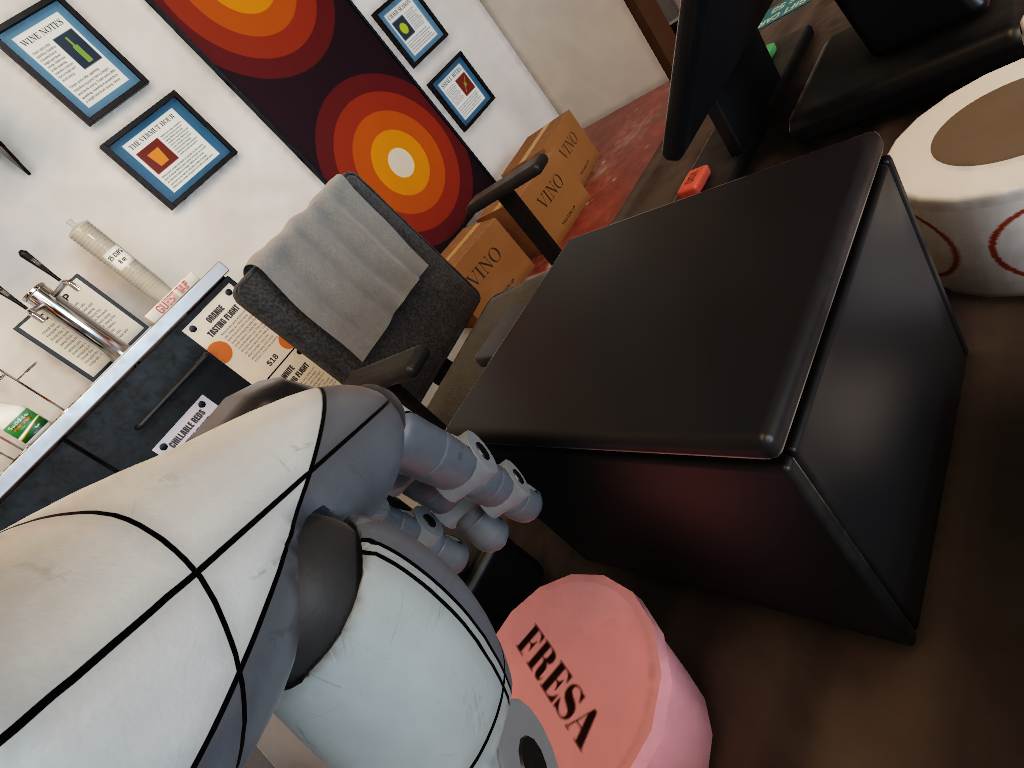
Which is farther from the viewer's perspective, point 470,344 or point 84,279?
point 84,279

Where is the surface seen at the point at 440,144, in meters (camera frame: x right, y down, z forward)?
(-0.403, -1.351, 3.210)

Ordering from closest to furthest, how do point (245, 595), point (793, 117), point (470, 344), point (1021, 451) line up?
point (245, 595), point (1021, 451), point (793, 117), point (470, 344)

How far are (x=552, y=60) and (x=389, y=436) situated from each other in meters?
3.970

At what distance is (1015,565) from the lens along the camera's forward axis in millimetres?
196

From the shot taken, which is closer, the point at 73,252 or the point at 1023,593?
the point at 1023,593

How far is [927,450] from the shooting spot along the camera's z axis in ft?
0.706

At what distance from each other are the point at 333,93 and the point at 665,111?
1.691 metres

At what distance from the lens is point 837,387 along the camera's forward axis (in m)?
0.169

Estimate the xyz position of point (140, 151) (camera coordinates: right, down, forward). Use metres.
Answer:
(-1.510, -0.945, 2.313)

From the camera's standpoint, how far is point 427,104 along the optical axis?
3.170 metres

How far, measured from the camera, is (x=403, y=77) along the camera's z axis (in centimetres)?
308.4

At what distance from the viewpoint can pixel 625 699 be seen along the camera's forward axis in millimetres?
193

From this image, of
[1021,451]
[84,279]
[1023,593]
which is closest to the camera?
[1023,593]

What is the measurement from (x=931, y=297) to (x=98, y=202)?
2.766m

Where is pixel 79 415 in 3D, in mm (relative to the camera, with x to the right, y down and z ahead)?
(-1181, 86, 1554)

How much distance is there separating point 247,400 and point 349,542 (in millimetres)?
149

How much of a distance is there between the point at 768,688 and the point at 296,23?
3324 millimetres

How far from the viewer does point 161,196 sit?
92.09 inches

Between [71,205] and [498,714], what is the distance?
9.114 feet

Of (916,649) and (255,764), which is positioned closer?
(916,649)

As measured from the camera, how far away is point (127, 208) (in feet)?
7.500

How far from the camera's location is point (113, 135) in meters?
2.248
